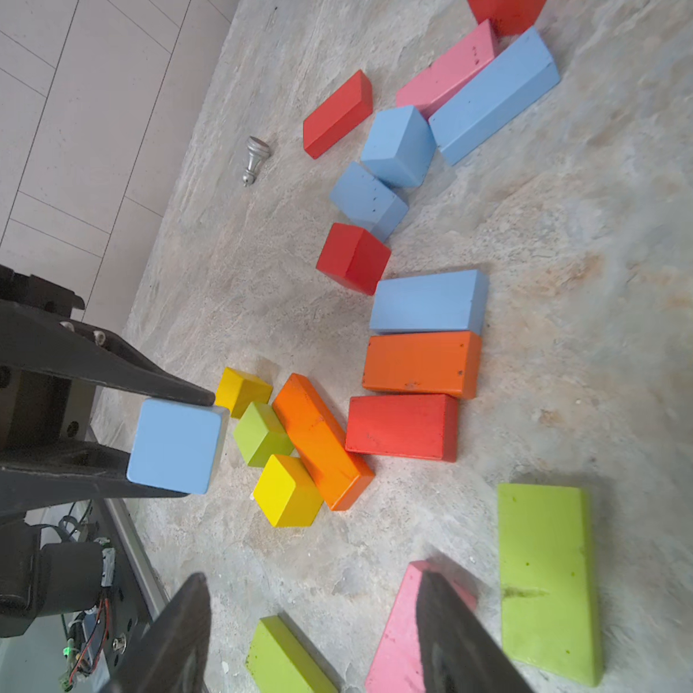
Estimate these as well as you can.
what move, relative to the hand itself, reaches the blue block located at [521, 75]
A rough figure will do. 105 millimeters right; 124 millimeters up; 180 millimeters forward
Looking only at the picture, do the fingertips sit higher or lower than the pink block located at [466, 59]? Lower
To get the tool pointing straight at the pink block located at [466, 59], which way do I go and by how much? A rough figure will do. 87 millimeters right; 137 millimeters up
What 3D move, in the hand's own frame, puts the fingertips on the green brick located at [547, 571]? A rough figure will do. 87 millimeters right; 41 millimeters down; 37 millimeters forward
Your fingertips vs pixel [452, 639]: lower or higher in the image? Higher
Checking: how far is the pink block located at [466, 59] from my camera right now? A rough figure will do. About 227 millimeters
